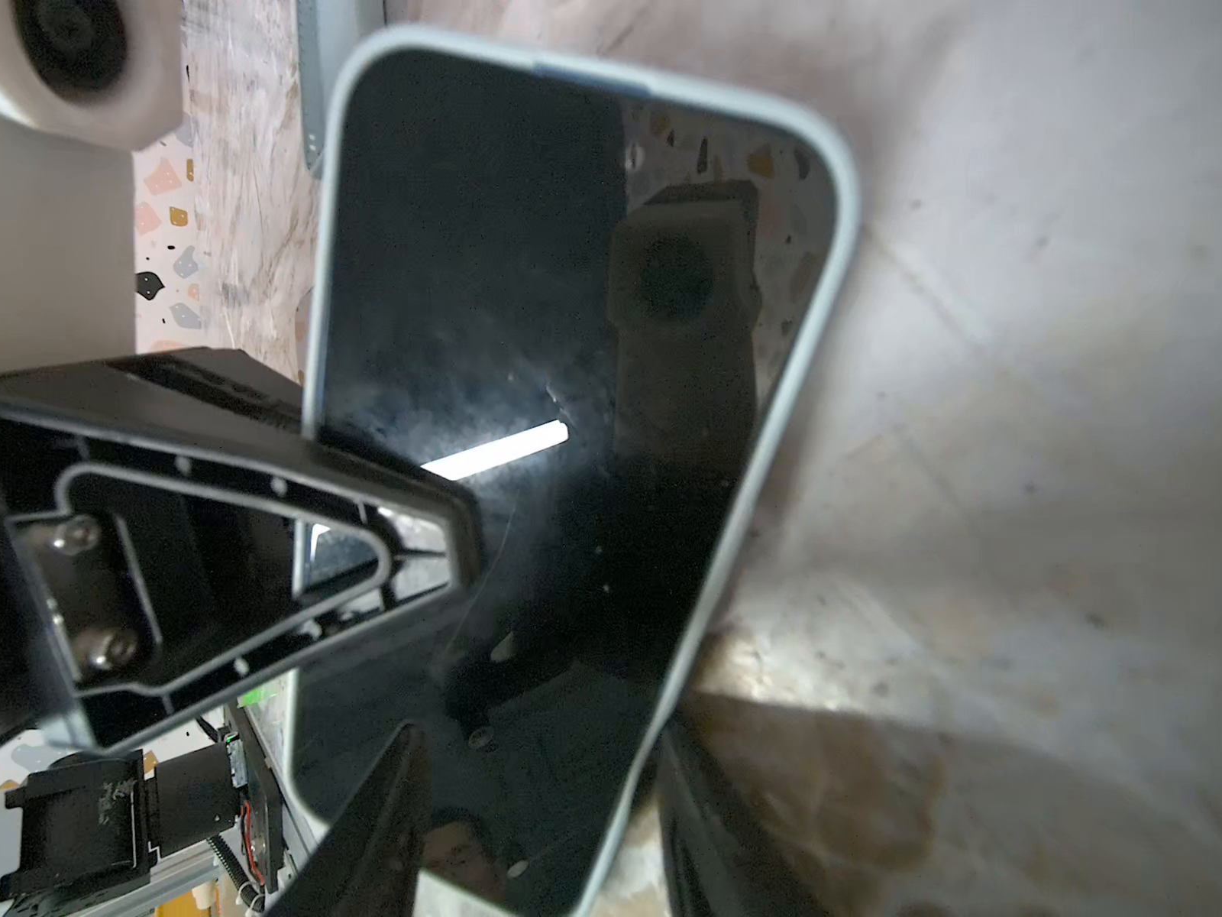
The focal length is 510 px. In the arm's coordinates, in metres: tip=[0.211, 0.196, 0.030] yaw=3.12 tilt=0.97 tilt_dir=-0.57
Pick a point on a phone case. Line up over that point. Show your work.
Phone case: at (829, 237)
Spot straight below the gripper: (547, 748)
Gap right in the picture ~ 0.045 m
Gap up in the picture ~ 0.077 m
Picture right, in the arm's axes = (cos(yaw), sin(yaw)) = (cos(3.12), sin(3.12)) = (-1.000, 0.022)
Picture up, in the arm's axes = (-sin(yaw), cos(yaw)) = (-0.022, -1.000)
Move = gap right * picture right + gap up * picture up = 0.045 * (-1.000, 0.022) + 0.077 * (-0.022, -1.000) = (-0.047, -0.076) m
Goal = tip + move = (0.211, 0.196) + (-0.047, -0.076) = (0.164, 0.120) m
Distance to move = sqrt((-0.047)**2 + (-0.076)**2) = 0.089 m
Lined up before the move (within 0.02 m)? 0.089 >= 0.02, so no
